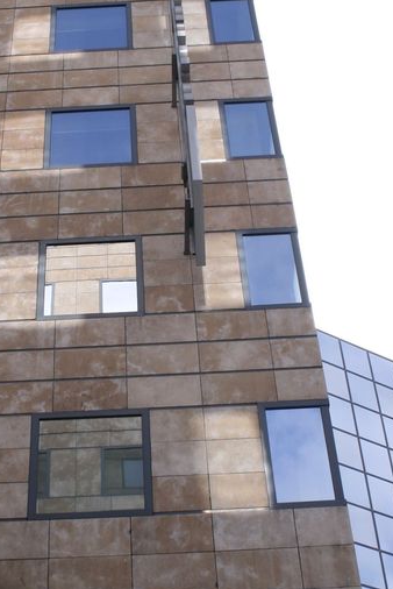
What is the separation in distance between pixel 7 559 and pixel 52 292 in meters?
6.33

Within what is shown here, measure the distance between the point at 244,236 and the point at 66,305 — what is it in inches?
166

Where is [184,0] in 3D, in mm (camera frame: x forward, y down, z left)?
(31355, -7950, 354)

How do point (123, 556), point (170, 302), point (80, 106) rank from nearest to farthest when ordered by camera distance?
point (123, 556) → point (170, 302) → point (80, 106)

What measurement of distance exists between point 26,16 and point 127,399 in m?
13.2

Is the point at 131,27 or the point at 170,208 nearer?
the point at 170,208

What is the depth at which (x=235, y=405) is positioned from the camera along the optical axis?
71.4 ft

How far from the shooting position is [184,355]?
22.6 meters

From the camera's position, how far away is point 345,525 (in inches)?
785

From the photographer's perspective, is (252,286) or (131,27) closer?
(252,286)

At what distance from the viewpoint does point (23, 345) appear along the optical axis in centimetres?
2291

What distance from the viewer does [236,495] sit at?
2044 cm

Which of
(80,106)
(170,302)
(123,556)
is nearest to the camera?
(123,556)

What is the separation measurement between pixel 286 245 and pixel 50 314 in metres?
5.31

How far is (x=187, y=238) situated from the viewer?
80.2 feet

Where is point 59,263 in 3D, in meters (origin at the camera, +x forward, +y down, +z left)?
(24.55, -0.66, 2.95)

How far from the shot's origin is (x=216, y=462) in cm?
2095

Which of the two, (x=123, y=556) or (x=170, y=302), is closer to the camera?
(x=123, y=556)

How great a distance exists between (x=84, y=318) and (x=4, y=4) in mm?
11756

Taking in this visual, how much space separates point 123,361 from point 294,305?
3743 mm

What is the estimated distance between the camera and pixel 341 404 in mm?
59329

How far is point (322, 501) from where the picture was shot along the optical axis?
20409 mm

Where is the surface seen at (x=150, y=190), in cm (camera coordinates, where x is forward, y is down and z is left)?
(2601, -236, 105)
